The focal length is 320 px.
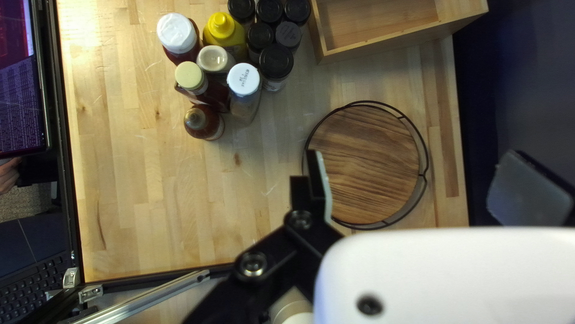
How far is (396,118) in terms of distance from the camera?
0.615 metres

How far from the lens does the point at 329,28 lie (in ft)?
2.031

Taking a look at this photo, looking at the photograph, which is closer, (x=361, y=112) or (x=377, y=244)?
(x=377, y=244)

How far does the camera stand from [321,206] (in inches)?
4.32

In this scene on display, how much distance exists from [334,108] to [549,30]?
0.441 metres

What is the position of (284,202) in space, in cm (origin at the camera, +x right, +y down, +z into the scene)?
(0.5, 8.9, 62.2)

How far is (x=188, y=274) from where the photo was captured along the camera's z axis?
0.569 metres

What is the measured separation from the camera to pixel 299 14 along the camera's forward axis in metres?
0.514

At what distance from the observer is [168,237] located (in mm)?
605

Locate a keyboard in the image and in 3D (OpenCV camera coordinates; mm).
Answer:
(42, 282), at (-573, 299, 755)

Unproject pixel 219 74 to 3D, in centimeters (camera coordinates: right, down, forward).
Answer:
(-9.5, -12.7, 48.4)

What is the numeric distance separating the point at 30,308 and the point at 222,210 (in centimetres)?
56.4

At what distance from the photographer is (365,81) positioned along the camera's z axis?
2.080 ft

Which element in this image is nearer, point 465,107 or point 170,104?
point 170,104

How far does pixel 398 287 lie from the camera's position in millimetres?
67

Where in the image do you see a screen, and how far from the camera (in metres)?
(20, 84), 0.588 metres

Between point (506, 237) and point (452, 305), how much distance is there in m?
0.028

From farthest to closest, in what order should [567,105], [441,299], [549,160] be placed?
1. [549,160]
2. [567,105]
3. [441,299]

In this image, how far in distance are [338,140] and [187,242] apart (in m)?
0.349
